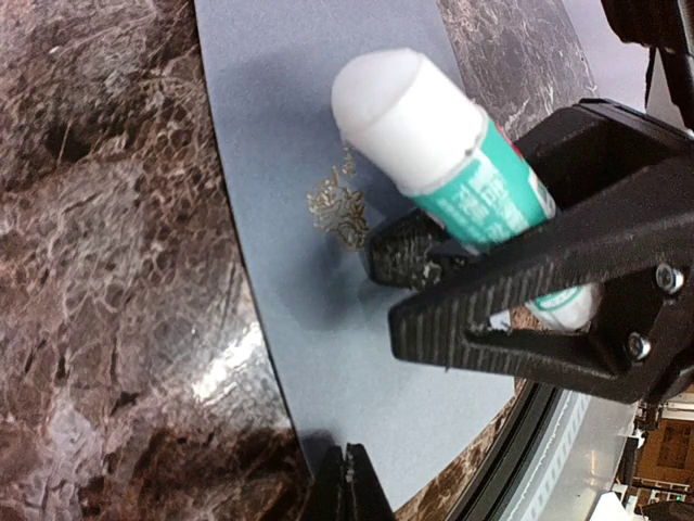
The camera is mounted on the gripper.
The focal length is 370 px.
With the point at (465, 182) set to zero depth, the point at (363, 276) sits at 0.042 meters.
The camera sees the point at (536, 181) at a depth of 0.067 meters.
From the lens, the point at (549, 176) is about 0.093 meters away.
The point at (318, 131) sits 0.097 meters from the camera.
